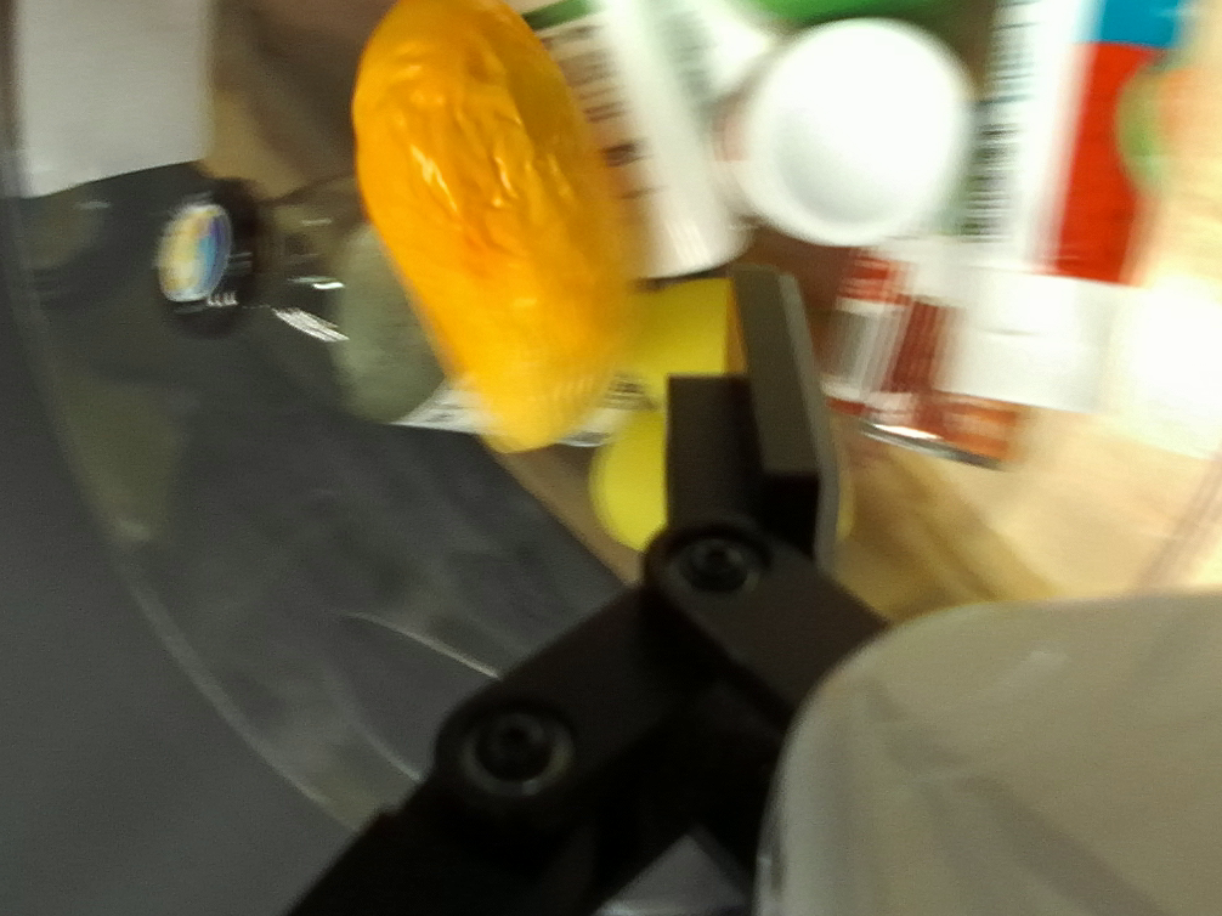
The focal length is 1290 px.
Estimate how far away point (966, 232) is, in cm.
28.2
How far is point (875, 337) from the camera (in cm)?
31.6
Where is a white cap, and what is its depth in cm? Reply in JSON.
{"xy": [846, 128], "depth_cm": 27.7}
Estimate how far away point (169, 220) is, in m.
0.34
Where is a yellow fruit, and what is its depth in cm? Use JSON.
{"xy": [481, 169], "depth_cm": 30.2}
